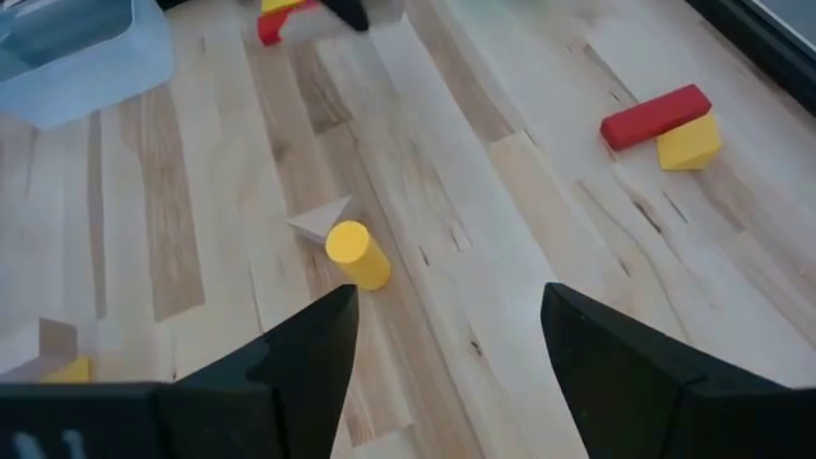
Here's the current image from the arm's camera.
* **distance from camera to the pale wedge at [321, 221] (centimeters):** 31.8
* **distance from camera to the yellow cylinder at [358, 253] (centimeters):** 26.7
